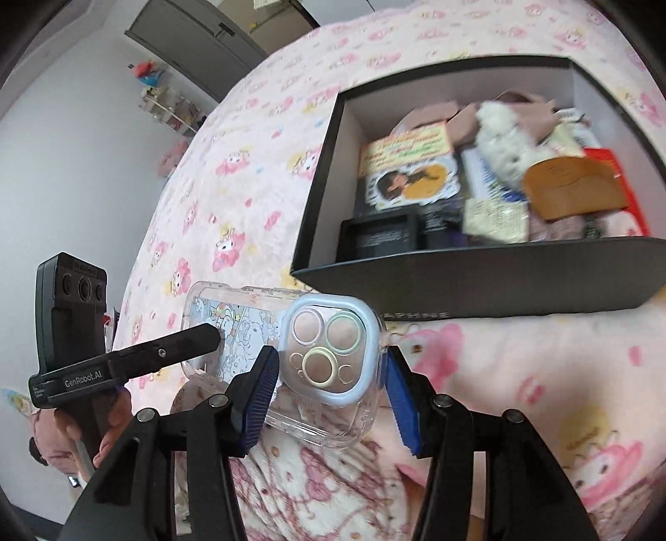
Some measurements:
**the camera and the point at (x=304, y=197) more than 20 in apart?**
no

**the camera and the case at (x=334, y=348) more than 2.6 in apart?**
yes

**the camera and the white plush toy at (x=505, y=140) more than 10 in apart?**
no

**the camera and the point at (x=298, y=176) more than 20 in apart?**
no

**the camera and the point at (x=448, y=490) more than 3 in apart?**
no

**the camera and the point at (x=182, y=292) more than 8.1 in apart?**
yes

